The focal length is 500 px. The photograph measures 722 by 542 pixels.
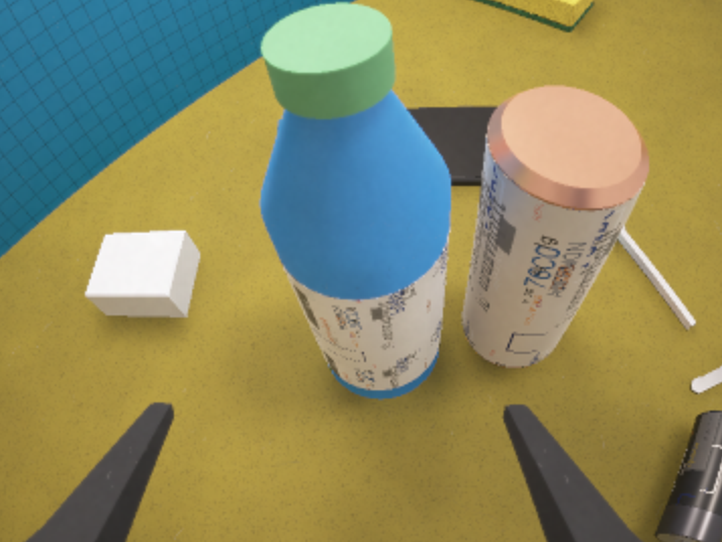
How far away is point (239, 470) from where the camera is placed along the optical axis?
0.739 ft

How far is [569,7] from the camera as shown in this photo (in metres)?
0.358

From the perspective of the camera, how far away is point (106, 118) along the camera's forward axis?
2.067 ft

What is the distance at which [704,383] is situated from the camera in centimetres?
21.4

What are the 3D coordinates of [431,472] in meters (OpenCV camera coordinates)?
(0.033, 0.094, 0.217)

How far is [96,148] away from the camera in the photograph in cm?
64.6

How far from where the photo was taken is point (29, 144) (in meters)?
0.557

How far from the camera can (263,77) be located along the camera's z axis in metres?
0.383

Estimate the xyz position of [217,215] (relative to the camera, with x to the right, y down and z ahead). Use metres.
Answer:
(-0.093, -0.036, 0.310)

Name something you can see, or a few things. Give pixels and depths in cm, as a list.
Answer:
- can [547,217]: 13.5 cm
- hex key [656,280]: 24.6 cm
- bottle [356,199]: 12.2 cm
- block [144,274]: 25.8 cm
- battery [706,482]: 16.6 cm

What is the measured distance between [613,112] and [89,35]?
64.3 centimetres

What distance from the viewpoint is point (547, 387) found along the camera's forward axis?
0.231 meters

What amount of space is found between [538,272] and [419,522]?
4.99 inches

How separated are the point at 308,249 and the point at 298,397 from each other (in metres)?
0.131
